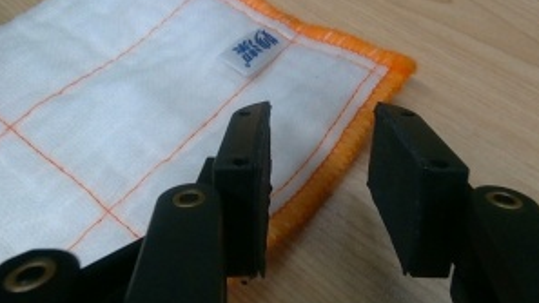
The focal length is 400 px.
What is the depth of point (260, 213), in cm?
7.8
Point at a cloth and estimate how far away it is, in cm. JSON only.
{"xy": [66, 117], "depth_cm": 13.9}
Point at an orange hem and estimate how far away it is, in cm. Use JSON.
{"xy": [293, 215], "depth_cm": 12.2}
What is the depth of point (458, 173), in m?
0.070
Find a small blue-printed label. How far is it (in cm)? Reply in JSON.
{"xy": [253, 51], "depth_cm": 14.8}
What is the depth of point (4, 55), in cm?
14.5
